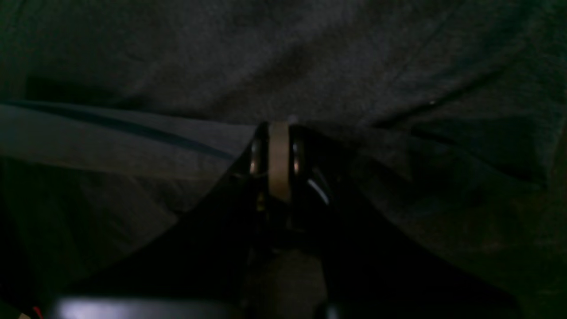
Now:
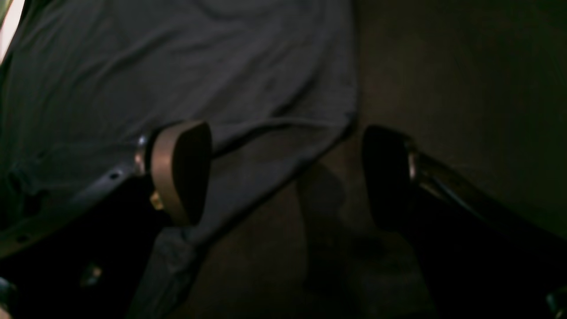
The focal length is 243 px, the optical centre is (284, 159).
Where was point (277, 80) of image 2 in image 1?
[406, 59]
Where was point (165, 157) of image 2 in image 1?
moved
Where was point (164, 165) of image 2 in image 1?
moved
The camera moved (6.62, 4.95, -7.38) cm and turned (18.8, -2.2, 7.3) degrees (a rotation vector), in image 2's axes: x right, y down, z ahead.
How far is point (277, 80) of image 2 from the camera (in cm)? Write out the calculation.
In image 1: (406, 59)
Lens distortion: small
Corrected for the turn = (406, 59) rotated by (-18.8, 2.2, -7.3) degrees = (399, 129)
Parallax in x = 399 - 277 = 122 px
Pixels from centre = 399 - 284 = 115 px
Depth = (focal length · move right - pixels from centre · move ahead) / parallax = (243 · 6.62 - 115 · (-7.38)) / 122 = (1608.66 - (-848.7)) / 122 = 2457.36 / 122 = 20.1 cm
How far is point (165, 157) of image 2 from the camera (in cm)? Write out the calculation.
In image 1: it moved, so can't triangulate
Depth ≈ 7.1 cm
